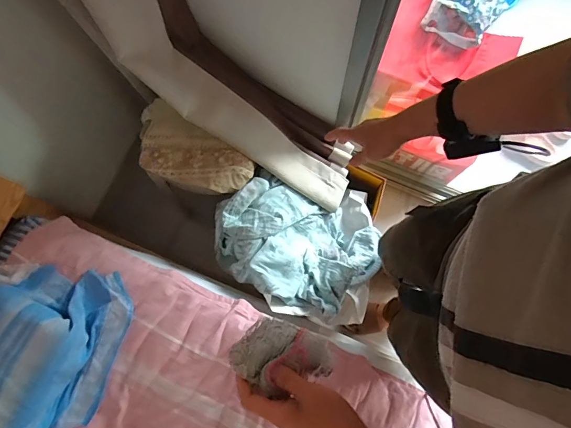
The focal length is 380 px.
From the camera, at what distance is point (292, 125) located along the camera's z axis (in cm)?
107.6

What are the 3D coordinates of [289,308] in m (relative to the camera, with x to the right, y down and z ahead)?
(0.011, 0.236, 0.954)

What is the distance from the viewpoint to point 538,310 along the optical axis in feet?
0.773

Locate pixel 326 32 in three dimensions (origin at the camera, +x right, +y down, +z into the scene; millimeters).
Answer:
(90, -402, 846)

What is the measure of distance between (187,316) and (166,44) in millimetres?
587

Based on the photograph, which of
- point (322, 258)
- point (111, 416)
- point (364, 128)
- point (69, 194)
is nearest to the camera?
point (364, 128)

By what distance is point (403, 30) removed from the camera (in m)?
1.285

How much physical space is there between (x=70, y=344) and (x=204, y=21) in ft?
2.540

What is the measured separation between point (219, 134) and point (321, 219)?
37.7 centimetres

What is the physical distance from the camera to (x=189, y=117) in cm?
90.8

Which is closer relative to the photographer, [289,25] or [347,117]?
[289,25]

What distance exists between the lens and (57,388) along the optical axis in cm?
78.5

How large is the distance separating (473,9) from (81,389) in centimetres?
158.1

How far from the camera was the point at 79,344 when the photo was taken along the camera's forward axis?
2.629 ft

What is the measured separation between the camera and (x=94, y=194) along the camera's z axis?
4.098ft

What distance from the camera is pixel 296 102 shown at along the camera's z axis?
1.076 metres

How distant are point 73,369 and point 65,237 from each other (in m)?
0.295

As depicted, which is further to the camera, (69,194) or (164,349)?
(69,194)

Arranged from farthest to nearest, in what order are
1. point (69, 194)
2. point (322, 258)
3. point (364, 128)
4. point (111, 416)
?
point (69, 194)
point (322, 258)
point (111, 416)
point (364, 128)

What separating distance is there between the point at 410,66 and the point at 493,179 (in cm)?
47.2

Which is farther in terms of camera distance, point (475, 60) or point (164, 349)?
point (475, 60)

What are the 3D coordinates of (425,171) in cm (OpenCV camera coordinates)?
(48.9, -15.0, 133.7)

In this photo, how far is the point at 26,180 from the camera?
1079 mm
